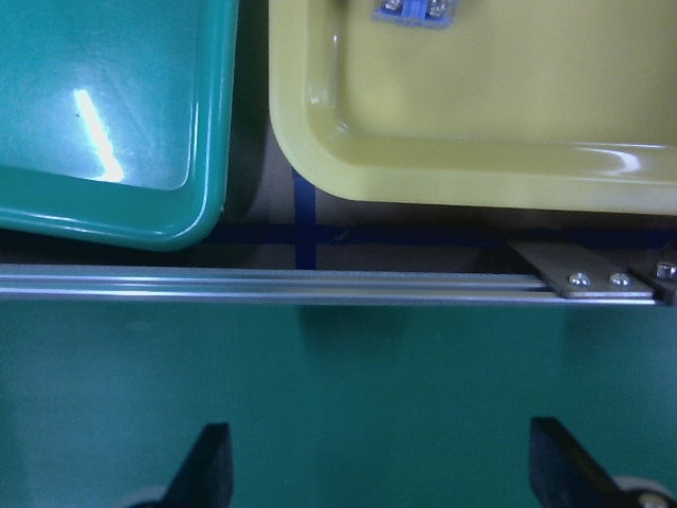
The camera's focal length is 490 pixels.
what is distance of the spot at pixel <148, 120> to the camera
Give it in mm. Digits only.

215

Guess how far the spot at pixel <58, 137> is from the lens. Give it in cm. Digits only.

21.8

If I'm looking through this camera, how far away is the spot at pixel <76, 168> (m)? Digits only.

0.222

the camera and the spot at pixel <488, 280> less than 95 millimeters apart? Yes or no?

no

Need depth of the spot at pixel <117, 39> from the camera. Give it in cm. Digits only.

20.5

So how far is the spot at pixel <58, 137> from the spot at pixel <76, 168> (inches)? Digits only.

0.6

